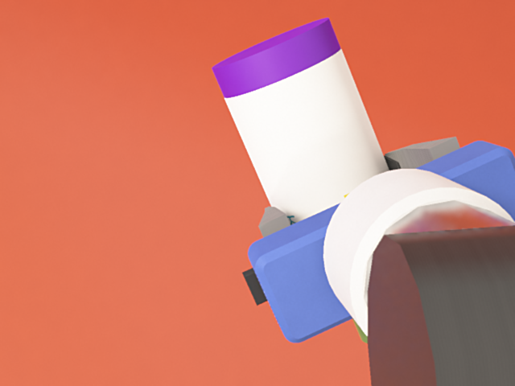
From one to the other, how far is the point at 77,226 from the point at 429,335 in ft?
5.102

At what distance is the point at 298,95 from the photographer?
1.192 ft

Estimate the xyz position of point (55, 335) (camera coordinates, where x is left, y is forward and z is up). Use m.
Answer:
(0.374, 1.529, -0.265)

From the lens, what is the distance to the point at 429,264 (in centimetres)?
16.8

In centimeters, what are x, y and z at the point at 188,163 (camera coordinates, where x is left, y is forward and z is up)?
(14.6, 174.9, 6.2)

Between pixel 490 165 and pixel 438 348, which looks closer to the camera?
pixel 438 348

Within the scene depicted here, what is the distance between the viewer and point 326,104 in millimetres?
367

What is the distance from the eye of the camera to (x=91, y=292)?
5.182 ft

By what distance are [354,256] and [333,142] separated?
0.125 meters

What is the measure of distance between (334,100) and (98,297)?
4.181 feet

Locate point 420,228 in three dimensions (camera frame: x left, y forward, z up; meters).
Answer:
(-0.046, 0.234, -0.010)

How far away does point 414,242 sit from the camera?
176 mm

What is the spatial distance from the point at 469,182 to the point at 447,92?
163.0 centimetres

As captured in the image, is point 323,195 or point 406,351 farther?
point 323,195

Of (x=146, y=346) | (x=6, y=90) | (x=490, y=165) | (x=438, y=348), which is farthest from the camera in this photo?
(x=6, y=90)

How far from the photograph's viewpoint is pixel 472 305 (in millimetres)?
159

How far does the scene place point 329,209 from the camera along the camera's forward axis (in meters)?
0.312

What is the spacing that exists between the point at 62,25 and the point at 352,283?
183.1 cm

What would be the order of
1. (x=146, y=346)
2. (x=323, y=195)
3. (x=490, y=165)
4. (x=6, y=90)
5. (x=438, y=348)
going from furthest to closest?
1. (x=6, y=90)
2. (x=146, y=346)
3. (x=323, y=195)
4. (x=490, y=165)
5. (x=438, y=348)

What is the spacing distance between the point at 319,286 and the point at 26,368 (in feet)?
4.290

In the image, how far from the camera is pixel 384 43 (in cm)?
195.0

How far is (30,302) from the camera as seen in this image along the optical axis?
156.5 cm

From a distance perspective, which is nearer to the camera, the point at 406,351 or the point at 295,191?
the point at 406,351
